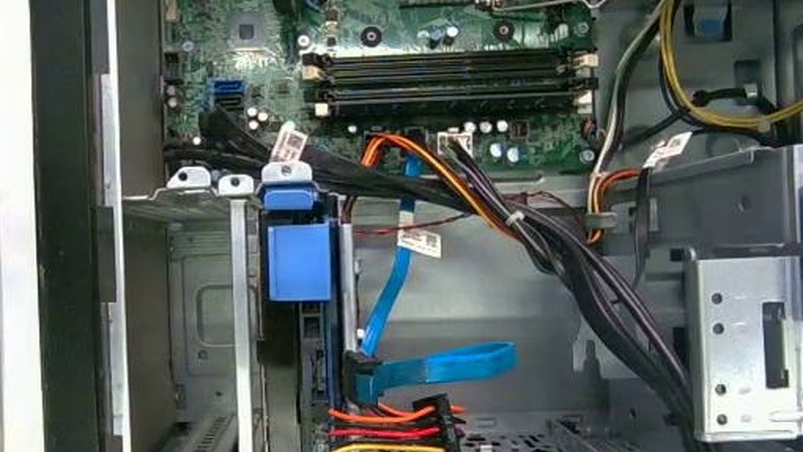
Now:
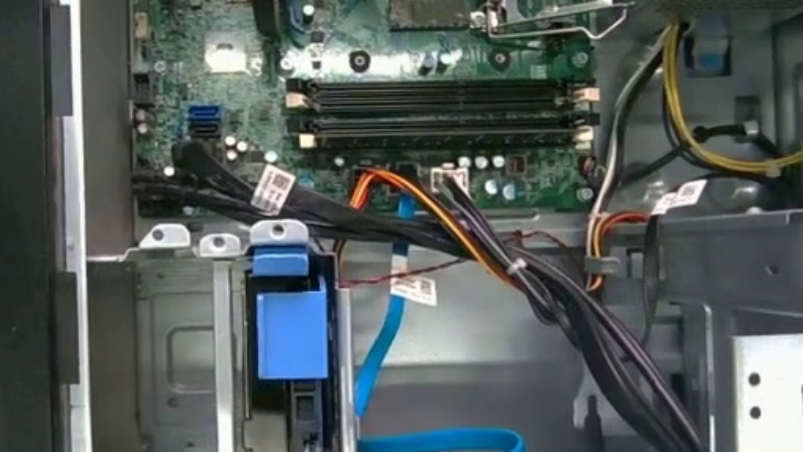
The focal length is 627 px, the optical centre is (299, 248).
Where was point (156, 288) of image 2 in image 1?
[187, 251]
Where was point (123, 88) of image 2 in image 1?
[155, 67]
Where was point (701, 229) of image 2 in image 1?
[684, 176]
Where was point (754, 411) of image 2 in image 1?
[717, 328]
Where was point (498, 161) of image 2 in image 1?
[502, 125]
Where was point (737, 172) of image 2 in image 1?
[730, 128]
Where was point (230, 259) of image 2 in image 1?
[245, 197]
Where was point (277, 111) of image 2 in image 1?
[295, 84]
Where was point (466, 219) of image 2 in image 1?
[468, 176]
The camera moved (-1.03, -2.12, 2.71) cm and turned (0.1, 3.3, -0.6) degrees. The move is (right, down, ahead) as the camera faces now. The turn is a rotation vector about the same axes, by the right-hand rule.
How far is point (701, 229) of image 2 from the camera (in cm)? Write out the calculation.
Same point in image 1: (684, 176)
Lens distortion: small
Corrected for the turn = (684, 176) rotated by (-0.1, -3.3, 0.6) degrees = (637, 183)
Parallax in x = 637 - 701 = -64 px
Pixels from centre = 637 - 299 = 338 px
Depth = (focal length · move right - pixels from centre · move ahead) / parallax = (627 · (-1.03) - 338 · 2.71) / (-64) = (-645.81 - 915.98) / (-64) = -1561.79 / (-64) = 24.4 cm
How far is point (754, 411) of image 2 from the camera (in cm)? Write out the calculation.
Same point in image 1: (717, 328)
Lens distortion: small
Corrected for the turn = (717, 328) rotated by (-0.1, -3.3, 0.6) degrees = (666, 330)
Parallax in x = 666 - 754 = -88 px
Pixels from centre = 666 - 299 = 367 px
Depth = (focal length · move right - pixels from centre · move ahead) / parallax = (627 · (-1.03) - 367 · 2.71) / (-88) = (-645.81 - 994.57) / (-88) = -1640.38 / (-88) = 18.6 cm
